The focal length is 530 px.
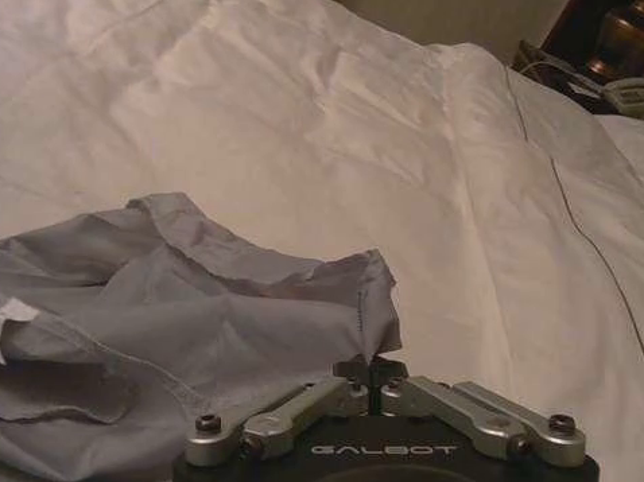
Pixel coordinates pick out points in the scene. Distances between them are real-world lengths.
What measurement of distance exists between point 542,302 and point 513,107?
0.728 m

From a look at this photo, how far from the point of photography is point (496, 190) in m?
0.853

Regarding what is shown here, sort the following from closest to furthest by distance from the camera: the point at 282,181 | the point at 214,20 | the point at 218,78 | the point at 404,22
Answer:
the point at 282,181 < the point at 218,78 < the point at 214,20 < the point at 404,22

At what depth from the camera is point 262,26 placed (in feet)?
3.737

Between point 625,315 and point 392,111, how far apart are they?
60.1 centimetres

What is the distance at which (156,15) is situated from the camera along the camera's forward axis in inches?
38.70

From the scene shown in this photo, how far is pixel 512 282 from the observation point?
663 millimetres

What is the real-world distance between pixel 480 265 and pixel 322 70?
605 mm

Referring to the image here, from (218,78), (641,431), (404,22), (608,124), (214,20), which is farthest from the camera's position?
(404,22)

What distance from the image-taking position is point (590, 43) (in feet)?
10.047

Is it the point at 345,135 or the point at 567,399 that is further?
the point at 345,135

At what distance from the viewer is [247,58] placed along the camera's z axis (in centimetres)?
99.5

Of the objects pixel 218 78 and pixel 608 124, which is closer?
pixel 218 78

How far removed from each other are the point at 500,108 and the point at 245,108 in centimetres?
62.9

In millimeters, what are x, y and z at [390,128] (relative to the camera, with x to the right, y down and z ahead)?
(125, -206, 964)

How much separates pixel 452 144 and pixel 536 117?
0.355m

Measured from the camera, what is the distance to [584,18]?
123.91 inches

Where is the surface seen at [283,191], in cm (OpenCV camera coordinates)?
(-5.0, -6.5, 69.7)

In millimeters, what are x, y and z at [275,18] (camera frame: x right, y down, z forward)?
(-108, -520, 1236)

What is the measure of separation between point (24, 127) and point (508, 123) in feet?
2.939

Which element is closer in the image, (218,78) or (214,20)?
(218,78)

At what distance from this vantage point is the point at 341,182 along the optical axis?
761 millimetres

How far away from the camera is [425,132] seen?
3.351 ft
